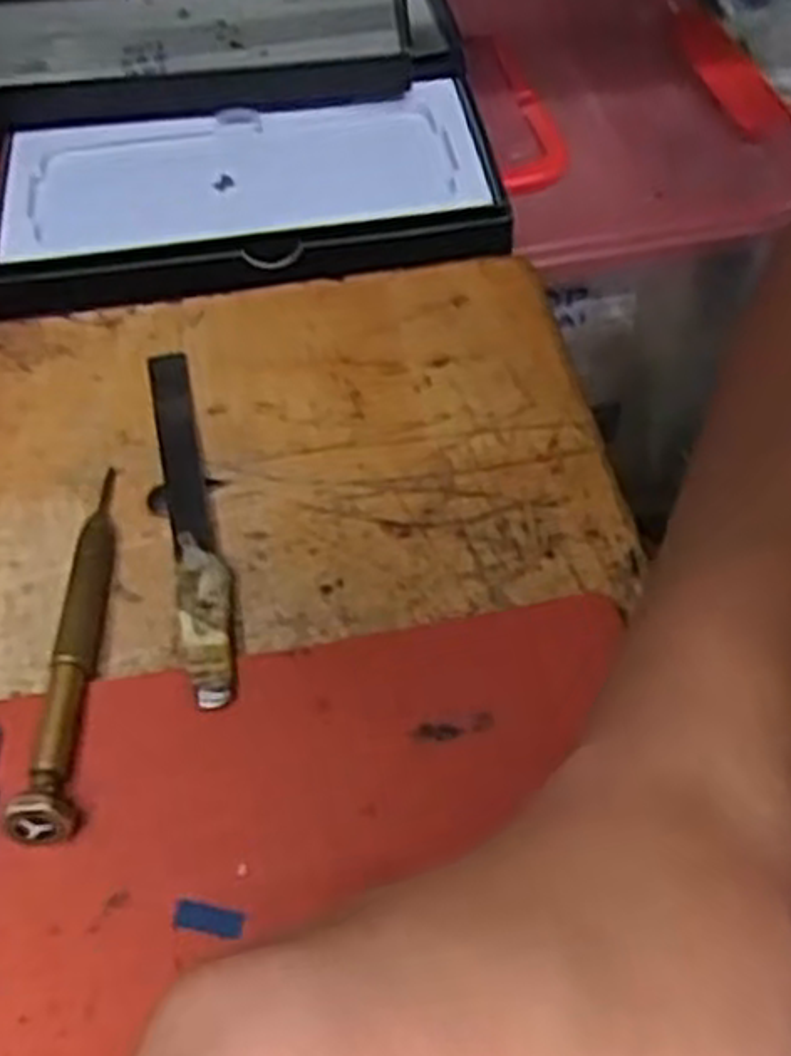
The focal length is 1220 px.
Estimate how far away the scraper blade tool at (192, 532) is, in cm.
31.3
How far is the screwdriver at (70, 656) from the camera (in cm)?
28.3
